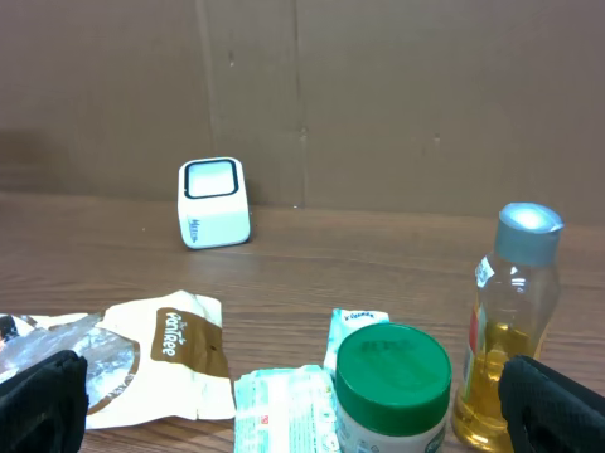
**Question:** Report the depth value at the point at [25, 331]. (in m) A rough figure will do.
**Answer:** 0.37 m.

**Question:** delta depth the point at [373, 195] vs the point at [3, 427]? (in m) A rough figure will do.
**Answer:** 0.55 m.

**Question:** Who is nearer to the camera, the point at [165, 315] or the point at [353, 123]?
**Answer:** The point at [165, 315].

